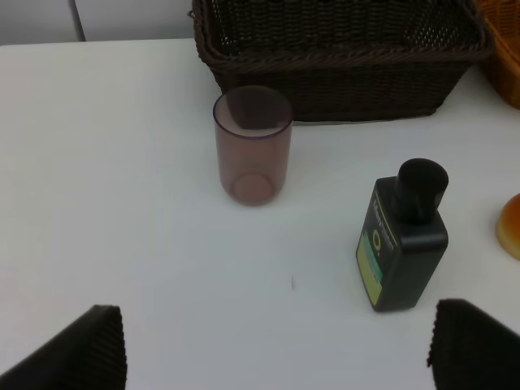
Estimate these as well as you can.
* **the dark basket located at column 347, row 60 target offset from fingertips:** right by 7.6 centimetres, then up by 1.3 centimetres, then forward by 37.3 centimetres
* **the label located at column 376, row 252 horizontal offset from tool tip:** right by 8.4 centimetres
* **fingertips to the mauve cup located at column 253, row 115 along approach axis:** 32.9 centimetres
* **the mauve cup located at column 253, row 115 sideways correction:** left by 1.0 centimetres
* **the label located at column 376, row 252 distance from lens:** 37.7 centimetres
